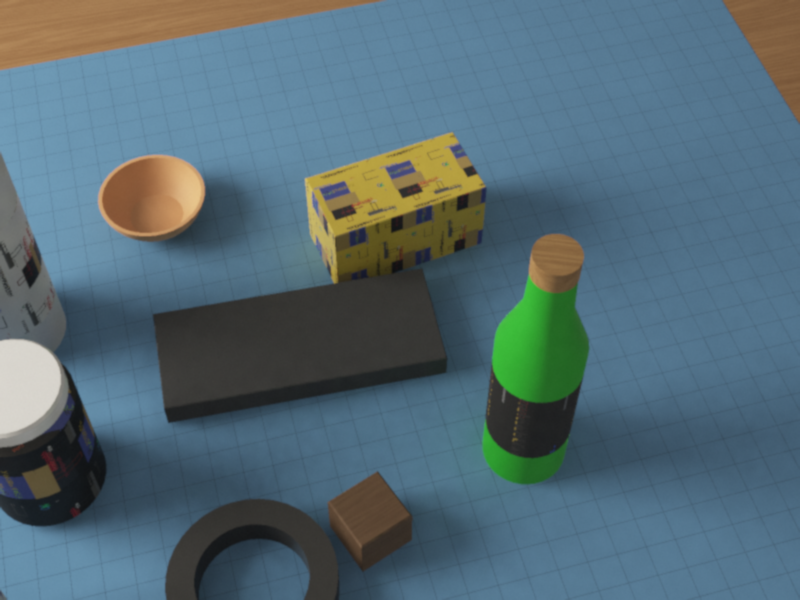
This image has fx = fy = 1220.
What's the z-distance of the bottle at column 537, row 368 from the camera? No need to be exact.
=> 751mm.
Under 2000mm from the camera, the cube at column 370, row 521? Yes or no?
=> Yes.
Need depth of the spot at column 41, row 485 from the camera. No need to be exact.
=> 798mm.
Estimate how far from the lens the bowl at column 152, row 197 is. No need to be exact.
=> 1017mm.
